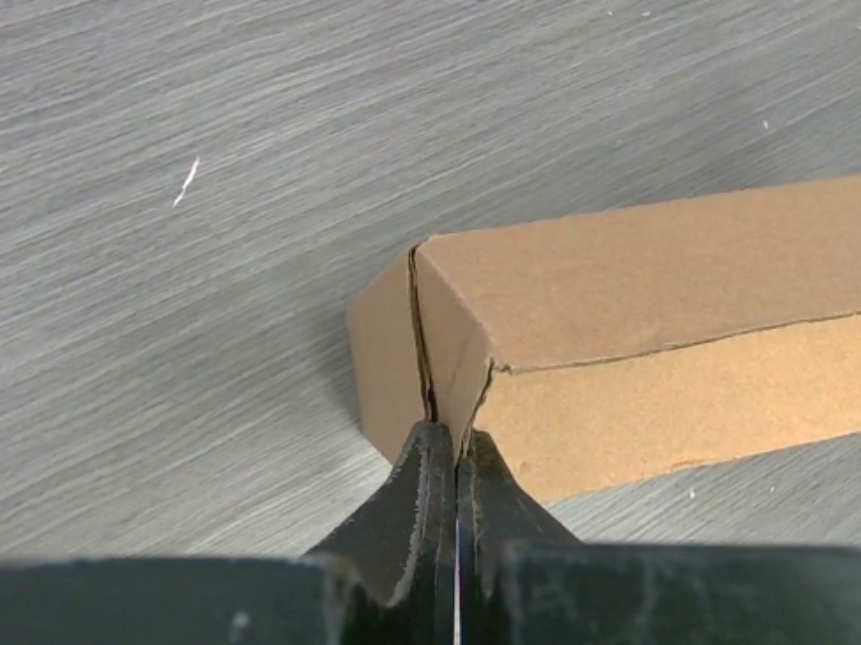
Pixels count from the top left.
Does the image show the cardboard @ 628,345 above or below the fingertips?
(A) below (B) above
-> B
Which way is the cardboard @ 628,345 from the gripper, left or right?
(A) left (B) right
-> B
